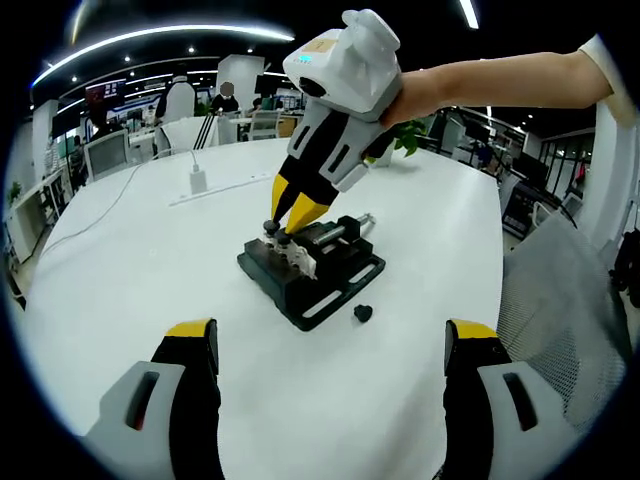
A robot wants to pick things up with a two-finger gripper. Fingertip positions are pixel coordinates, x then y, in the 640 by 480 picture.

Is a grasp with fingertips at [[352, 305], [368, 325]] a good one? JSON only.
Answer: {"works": true}

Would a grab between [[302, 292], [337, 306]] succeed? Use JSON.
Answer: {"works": false, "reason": "misses"}

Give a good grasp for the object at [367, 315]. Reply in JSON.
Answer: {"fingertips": [[343, 307], [380, 320]]}

